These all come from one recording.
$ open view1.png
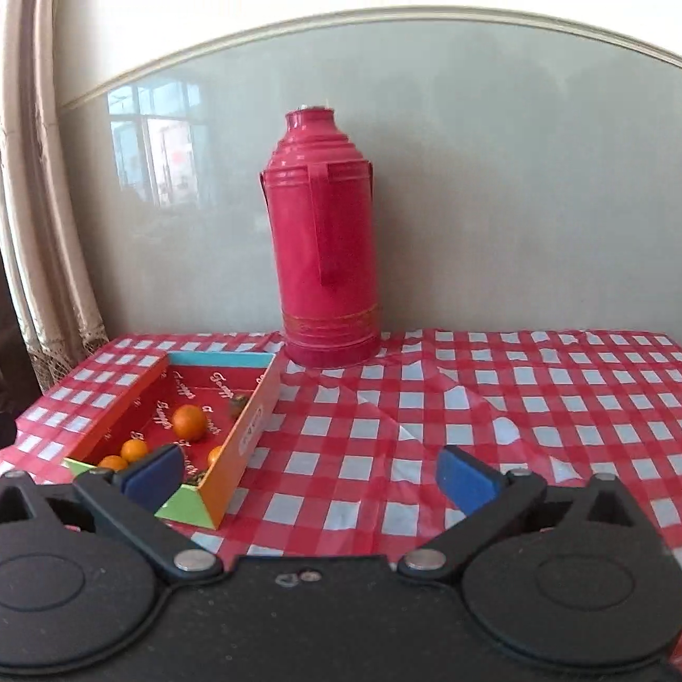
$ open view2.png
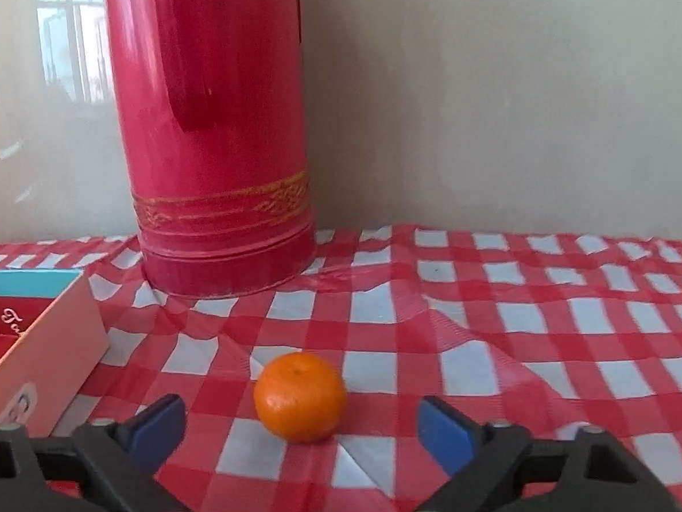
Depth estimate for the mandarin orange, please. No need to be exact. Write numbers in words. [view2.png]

Seven inches.

